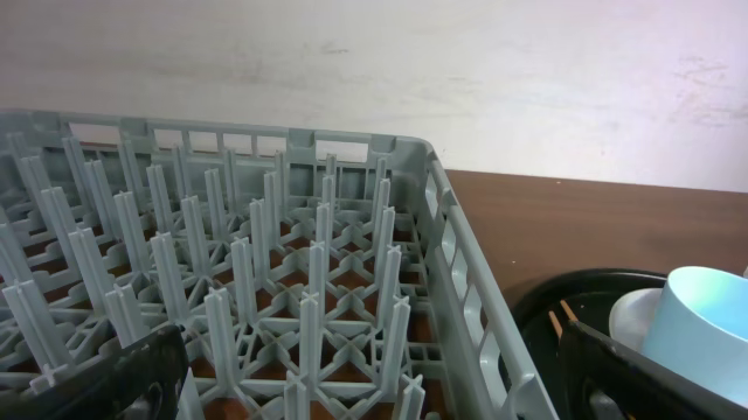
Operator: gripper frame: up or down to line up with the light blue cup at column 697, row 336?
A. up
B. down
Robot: B
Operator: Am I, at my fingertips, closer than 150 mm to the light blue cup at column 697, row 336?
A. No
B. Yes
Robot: A
